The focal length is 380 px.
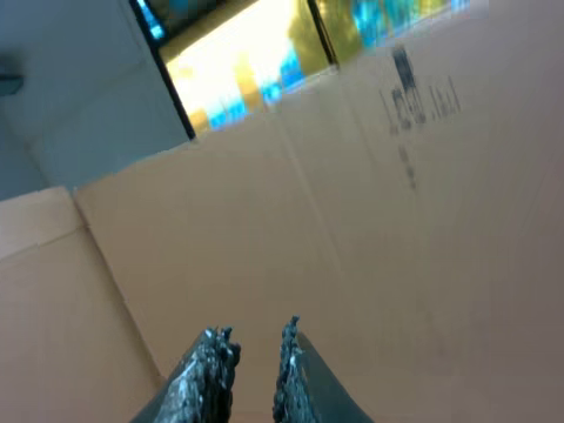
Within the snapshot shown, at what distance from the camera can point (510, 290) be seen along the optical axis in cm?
66.4

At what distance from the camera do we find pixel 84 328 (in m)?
1.064

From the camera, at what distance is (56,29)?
125.72 inches

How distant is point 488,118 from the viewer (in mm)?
602

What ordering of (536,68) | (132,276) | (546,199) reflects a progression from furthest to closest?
(132,276) > (546,199) > (536,68)

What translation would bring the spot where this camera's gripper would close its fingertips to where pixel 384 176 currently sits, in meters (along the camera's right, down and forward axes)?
(0.188, -0.096, 0.597)

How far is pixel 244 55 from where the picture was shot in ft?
9.400

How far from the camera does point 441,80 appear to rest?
2.008ft

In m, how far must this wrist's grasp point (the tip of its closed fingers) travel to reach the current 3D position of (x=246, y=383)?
0.991

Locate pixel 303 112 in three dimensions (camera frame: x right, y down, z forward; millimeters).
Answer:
(39, -186, 715)

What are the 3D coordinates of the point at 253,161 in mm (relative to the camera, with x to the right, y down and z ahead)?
(-61, -103, 789)

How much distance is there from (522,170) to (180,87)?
2960mm

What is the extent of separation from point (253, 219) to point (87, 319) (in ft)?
2.094

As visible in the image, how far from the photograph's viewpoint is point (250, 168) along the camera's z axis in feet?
2.614

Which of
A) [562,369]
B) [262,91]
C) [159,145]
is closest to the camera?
[562,369]

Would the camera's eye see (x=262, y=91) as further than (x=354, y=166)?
Yes

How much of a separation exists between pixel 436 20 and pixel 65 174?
13.153 feet

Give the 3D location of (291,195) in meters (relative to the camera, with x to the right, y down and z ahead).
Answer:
(0.019, -0.032, 0.777)

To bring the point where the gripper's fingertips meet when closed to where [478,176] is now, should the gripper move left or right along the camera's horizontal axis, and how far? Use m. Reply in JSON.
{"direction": "right", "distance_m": 0.322}

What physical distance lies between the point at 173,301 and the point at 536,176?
849 mm

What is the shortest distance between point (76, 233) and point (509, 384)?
1.135m

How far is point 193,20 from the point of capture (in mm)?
2889

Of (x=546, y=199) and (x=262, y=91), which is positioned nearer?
(x=546, y=199)

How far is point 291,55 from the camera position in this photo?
275.5cm

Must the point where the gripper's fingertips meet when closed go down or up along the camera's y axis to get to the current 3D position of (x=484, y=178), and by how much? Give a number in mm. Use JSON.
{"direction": "up", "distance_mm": 88}

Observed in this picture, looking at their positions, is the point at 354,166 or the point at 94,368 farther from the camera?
the point at 94,368

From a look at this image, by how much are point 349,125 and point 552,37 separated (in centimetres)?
30.5
